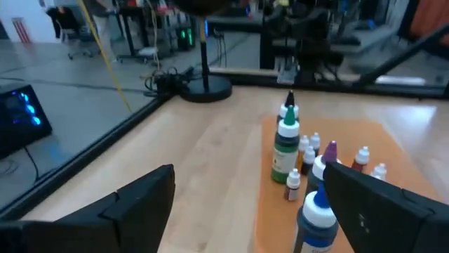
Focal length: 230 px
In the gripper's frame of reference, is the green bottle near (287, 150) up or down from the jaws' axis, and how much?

down by 81 millimetres

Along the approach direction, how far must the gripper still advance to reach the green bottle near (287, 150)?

189 millimetres

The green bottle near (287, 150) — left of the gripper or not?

no

